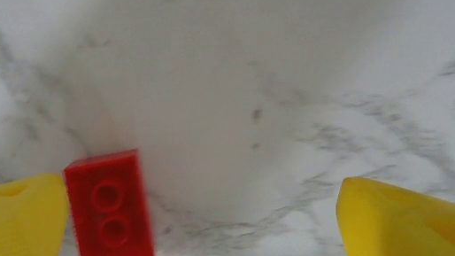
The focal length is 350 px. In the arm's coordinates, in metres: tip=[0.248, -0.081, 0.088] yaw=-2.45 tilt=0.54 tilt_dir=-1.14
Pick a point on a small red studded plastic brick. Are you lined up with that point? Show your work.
Small red studded plastic brick: at (109, 223)
Spot straight below the gripper: (179, 144)
Gap right in the picture ≈ -0.032 m
Gap up in the picture ≈ -0.031 m
Picture right, in the arm's axes = (cos(yaw), sin(yaw)) = (cos(-2.45), sin(-2.45)) = (-0.770, -0.638)
Picture up, in the arm's axes = (-sin(yaw), cos(yaw)) = (0.638, -0.770)
Move = gap right × picture right + gap up × picture up = -0.032 × (-0.770, -0.638) + (-0.031) × (0.638, -0.770) = (0.005, 0.044) m
Goal = tip + move = (0.248, -0.081) + (0.005, 0.044) = (0.253, -0.037) m
Distance to move = √(0.005² + 0.044²) = 0.044 m
Lined up (within 0.02 m)? 0.044 ≥ 0.02, so no
